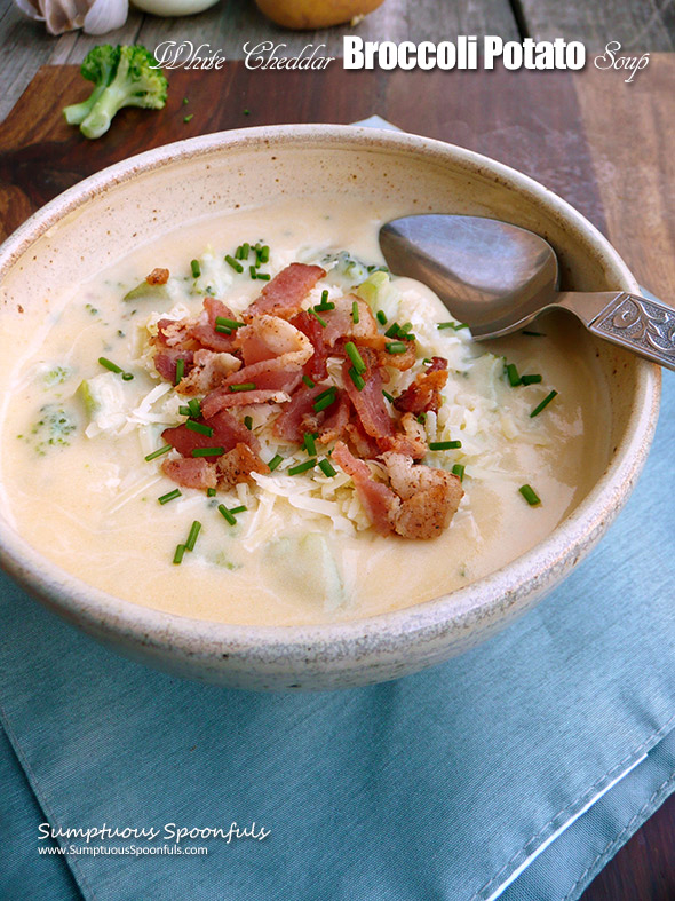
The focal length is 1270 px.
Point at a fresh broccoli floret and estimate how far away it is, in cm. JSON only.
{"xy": [127, 89], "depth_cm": 44.1}
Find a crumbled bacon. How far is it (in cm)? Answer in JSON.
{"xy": [286, 291], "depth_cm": 34.6}
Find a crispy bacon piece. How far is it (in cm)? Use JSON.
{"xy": [216, 440], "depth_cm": 31.1}
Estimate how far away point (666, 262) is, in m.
0.40
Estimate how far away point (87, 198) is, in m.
0.35
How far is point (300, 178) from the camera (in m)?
0.38
